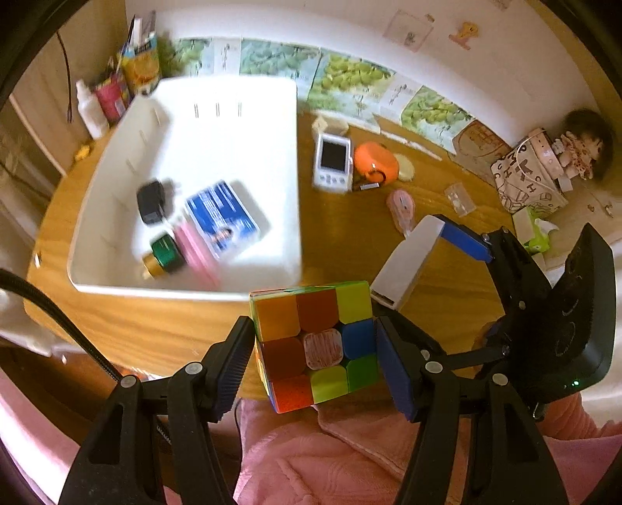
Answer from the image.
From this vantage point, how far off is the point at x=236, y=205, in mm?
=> roughly 258 mm
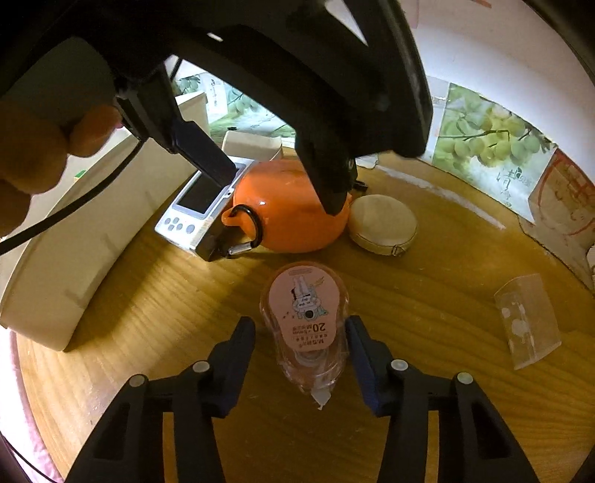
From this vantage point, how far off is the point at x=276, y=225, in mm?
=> roughly 124 mm
